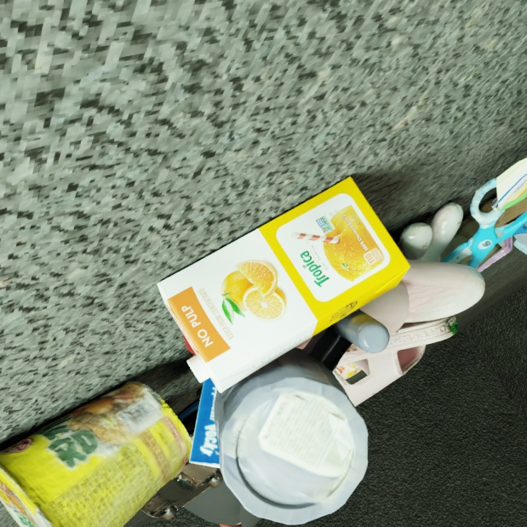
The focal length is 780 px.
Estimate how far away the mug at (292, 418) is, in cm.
45.3
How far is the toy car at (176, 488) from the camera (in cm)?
68.9
